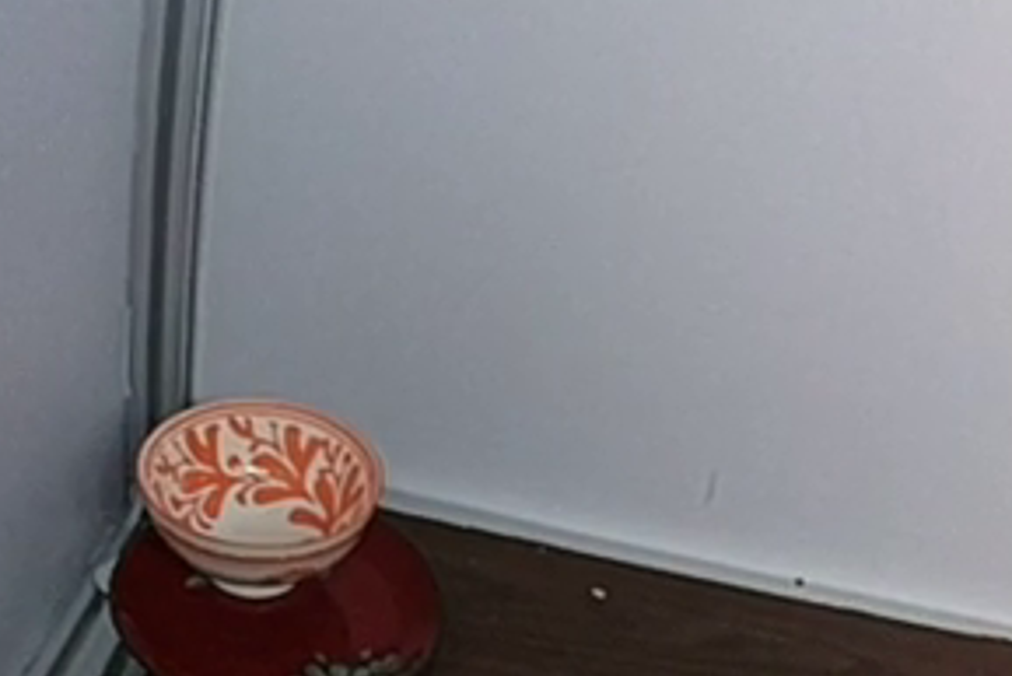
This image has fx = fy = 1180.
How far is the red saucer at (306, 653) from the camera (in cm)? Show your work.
True size: about 14.9 cm
Edge pixels: (122, 631), (440, 612)
Size in the image = sqrt((440 - 122)^2 + (631 - 612)^2) = 319 px
Distance = focal length * true size / size in the image = 1180 * 14.9 / 319 = 55.1 cm
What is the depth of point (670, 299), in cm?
59.8
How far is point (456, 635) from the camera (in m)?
0.569
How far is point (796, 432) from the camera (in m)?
0.634
